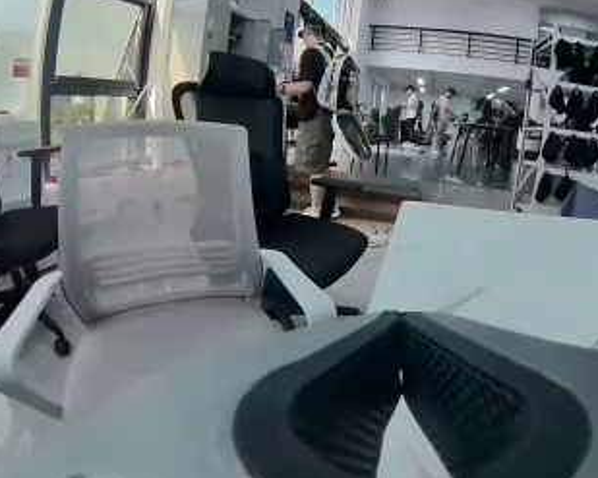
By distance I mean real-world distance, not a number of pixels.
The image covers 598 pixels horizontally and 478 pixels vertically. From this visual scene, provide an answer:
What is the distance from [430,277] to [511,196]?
3.124 metres

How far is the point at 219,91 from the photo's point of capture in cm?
105.2

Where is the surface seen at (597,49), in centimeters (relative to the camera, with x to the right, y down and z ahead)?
(239.7, -150.4, 123.9)

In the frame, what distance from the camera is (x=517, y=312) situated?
239mm

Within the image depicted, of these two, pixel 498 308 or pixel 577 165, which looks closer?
pixel 498 308

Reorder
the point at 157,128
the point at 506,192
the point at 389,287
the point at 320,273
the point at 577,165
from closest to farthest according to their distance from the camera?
1. the point at 389,287
2. the point at 157,128
3. the point at 320,273
4. the point at 577,165
5. the point at 506,192

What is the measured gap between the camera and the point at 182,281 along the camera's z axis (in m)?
0.767

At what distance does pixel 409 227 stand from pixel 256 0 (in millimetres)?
3805

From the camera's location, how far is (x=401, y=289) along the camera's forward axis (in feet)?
0.990

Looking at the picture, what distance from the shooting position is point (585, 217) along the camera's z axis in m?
1.303

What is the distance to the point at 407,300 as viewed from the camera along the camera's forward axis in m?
0.284

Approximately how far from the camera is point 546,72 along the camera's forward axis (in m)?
1.637

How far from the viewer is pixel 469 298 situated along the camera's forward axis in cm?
27.3

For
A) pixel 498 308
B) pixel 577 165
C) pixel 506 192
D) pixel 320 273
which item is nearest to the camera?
pixel 498 308

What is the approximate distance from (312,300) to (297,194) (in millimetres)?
2473

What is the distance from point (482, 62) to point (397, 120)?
6.803 feet

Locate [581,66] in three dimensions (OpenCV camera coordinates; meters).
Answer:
(2.286, -1.368, 1.385)

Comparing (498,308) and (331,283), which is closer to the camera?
(498,308)

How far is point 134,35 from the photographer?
2.249m

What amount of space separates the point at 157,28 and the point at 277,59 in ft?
3.877

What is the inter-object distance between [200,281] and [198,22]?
227.9cm

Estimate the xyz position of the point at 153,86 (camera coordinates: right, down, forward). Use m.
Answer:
(-1.388, -1.280, 2.451)

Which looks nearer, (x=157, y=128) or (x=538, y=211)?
(x=157, y=128)
